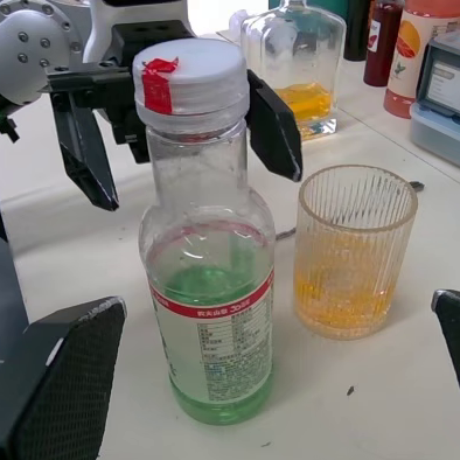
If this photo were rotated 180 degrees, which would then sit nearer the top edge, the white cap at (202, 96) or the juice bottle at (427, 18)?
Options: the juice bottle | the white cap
the white cap
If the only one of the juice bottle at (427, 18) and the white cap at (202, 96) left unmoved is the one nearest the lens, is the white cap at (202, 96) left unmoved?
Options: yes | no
yes
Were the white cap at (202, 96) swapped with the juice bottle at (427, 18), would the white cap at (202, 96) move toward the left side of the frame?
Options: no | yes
no
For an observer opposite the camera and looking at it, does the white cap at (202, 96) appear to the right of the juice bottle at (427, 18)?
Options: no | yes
yes
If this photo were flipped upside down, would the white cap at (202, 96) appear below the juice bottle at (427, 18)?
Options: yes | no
no
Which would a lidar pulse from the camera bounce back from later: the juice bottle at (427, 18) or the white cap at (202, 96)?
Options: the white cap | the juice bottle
the juice bottle
